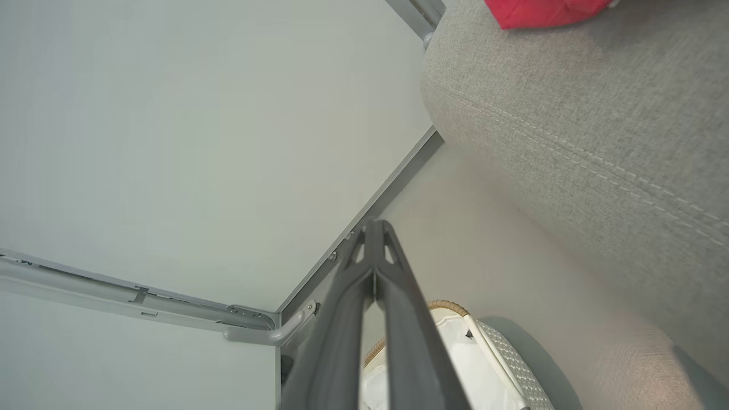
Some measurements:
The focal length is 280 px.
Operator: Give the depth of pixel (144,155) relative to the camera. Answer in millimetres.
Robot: Its depth is about 592 mm.
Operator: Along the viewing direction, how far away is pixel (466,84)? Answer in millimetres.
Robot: Pixel (466,84) sits about 273 mm away.
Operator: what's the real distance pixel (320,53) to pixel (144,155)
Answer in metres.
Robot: Around 0.44 m.
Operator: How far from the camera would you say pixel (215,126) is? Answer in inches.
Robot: 23 in.
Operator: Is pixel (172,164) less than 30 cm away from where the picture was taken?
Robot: no
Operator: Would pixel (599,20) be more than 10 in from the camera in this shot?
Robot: no
